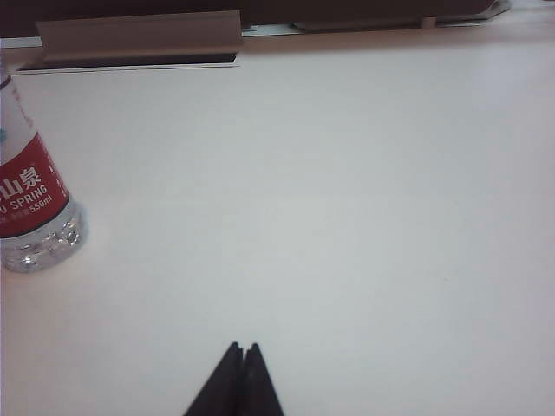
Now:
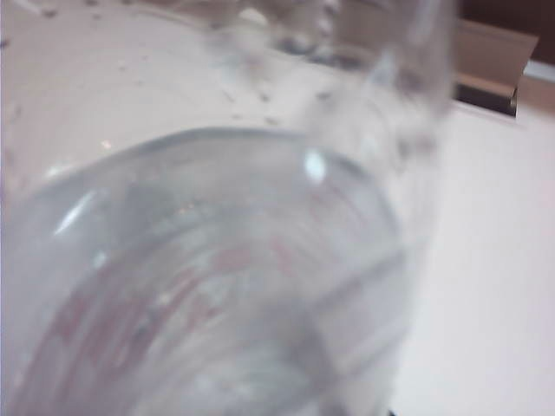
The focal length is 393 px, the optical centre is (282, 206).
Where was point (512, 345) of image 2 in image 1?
[187, 158]
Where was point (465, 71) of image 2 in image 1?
[207, 43]
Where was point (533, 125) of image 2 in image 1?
[243, 62]
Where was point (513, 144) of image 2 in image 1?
[225, 76]
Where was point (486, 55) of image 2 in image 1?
[214, 29]
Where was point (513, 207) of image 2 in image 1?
[211, 106]
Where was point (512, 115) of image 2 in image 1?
[232, 61]
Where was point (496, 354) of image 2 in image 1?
[177, 163]
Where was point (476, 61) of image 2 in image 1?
[210, 35]
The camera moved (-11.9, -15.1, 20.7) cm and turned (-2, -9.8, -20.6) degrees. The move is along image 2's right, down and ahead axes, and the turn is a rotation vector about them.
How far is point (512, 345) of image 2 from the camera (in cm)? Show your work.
Match in image 1: (187, 158)
Lens distortion: small
Corrected for the turn = (187, 158) rotated by (2, 9.8, 20.6) degrees = (279, 127)
Disparity in x = 279 − 512 = -233 px
Pixels from centre = 279 − 282 = -3 px
Depth = (focal length × move right − pixels from centre × move ahead) ÷ disparity = (393 × (-11.9) − (-3) × 20.7) ÷ (-233) = (-4676.7 − (-62.1)) ÷ (-233) = -4614.6 ÷ (-233) = 19.8 cm
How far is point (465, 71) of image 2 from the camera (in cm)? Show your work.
Match in image 1: (207, 43)
Lens distortion: small
Corrected for the turn = (207, 43) rotated by (2, 9.8, 20.6) degrees = (338, 24)
Disparity in x = 338 − 465 = -127 px
Pixels from centre = 338 − 282 = 56 px
Depth = (focal length × move right − pixels from centre × move ahead) ÷ disparity = (393 × (-11.9) − 56 × 20.7) ÷ (-127) = (-4676.7 − 1159.2) ÷ (-127) = -5835.9 ÷ (-127) = 46.0 cm
